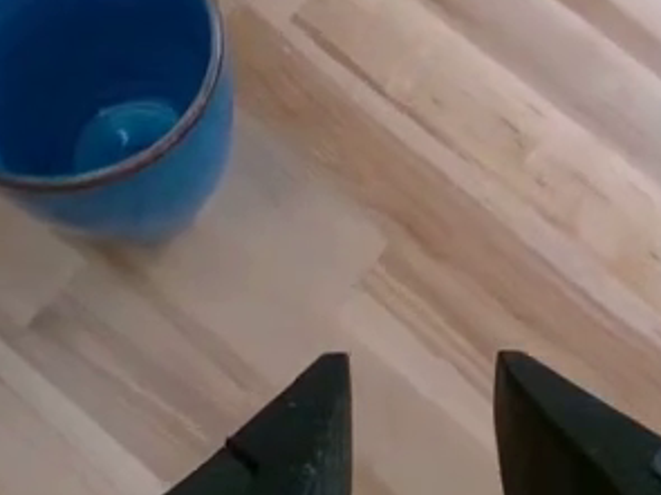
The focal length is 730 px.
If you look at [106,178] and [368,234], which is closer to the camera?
[106,178]

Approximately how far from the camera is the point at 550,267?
29.9 cm

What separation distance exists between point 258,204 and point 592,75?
15.9 centimetres

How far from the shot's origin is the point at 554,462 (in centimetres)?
8.0

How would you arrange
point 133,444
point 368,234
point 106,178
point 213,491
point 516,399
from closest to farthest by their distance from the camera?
point 213,491 → point 516,399 → point 106,178 → point 133,444 → point 368,234

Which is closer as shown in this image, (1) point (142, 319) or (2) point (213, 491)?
(2) point (213, 491)

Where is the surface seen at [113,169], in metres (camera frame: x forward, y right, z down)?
(0.195, -0.057, -0.020)

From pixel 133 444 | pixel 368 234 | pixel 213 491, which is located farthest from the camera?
pixel 368 234

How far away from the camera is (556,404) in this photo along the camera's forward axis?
86 mm

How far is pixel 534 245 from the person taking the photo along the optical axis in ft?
0.989

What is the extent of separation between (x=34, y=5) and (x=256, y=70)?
10.2 cm

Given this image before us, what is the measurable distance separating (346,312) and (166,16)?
0.128 meters

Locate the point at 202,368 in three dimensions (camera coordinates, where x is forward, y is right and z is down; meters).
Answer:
(0.284, -0.049, 0.047)

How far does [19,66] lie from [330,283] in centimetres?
13.6

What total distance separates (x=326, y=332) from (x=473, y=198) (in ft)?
0.275

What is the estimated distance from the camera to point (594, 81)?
1.054ft

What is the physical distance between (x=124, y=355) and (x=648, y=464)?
0.794ft

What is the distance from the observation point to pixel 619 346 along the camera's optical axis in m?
0.292

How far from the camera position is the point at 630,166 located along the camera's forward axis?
0.312 metres

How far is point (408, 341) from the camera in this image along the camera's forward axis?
29.0cm

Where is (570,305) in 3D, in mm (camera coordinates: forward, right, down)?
(296, 99, 24)

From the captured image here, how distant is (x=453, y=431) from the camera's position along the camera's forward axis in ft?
0.924

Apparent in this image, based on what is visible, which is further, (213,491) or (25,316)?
(25,316)
